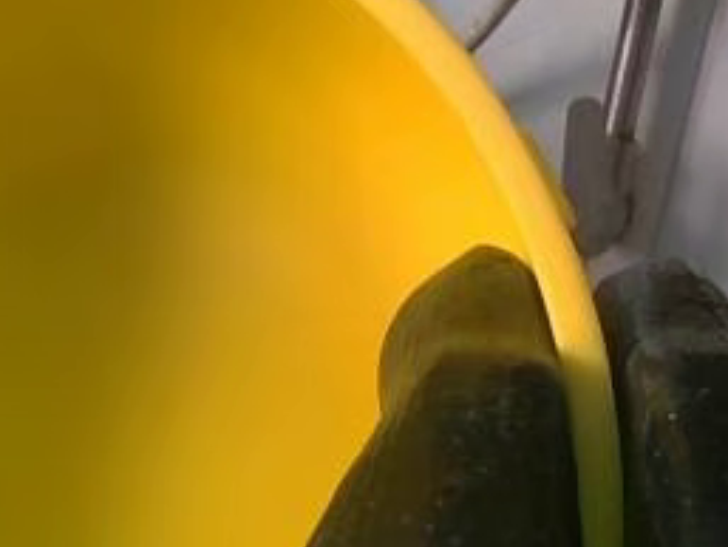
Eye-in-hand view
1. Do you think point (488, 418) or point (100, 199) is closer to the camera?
point (488, 418)
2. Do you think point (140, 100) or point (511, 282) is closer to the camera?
point (511, 282)
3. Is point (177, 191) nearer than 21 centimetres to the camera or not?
Yes
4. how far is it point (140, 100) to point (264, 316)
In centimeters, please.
2.7
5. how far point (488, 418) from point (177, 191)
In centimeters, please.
7.0
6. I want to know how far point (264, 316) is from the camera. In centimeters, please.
12.8
